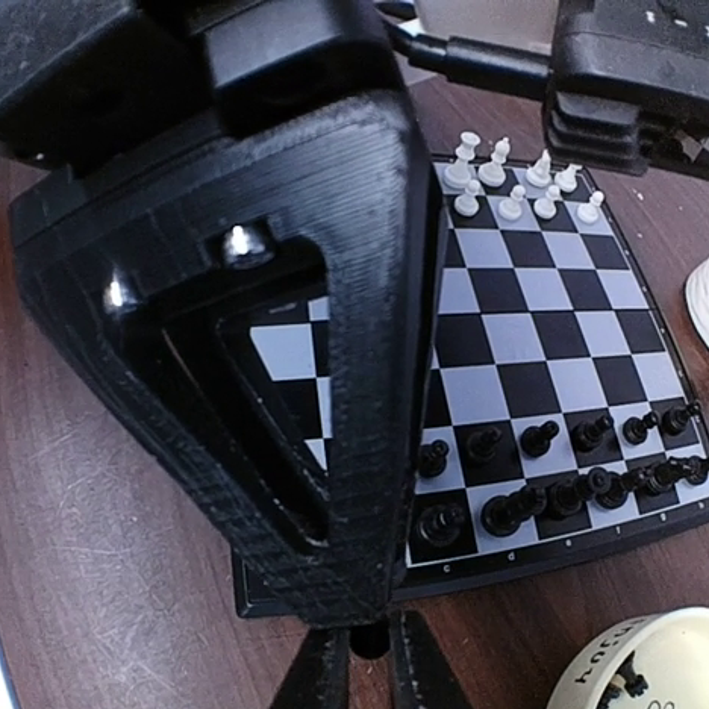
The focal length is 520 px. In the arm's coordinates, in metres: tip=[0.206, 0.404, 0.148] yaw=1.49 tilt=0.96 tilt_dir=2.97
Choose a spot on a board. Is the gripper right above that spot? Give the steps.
Board: at (552, 332)
Where the gripper would land: (370, 634)
Gap right in the picture ≈ 0.123 m
Gap up in the picture ≈ 0.157 m
Picture right, in the arm's axes = (cos(yaw), sin(yaw)) = (cos(1.49), sin(1.49)) = (0.081, 0.997)
Picture up, in the arm's axes = (-sin(yaw), cos(yaw)) = (-0.997, 0.081)
Move = gap right · picture right + gap up · picture up = 0.123 · (0.081, 0.997) + 0.157 · (-0.997, 0.081) = (-0.147, 0.135) m
Target = tip + move = (0.206, 0.404) + (-0.147, 0.135) = (0.059, 0.539) m
Length of the move = √((-0.147)² + 0.135²) = 0.200 m
Lined up (within 0.02 m)? 0.200 ≥ 0.02, so no
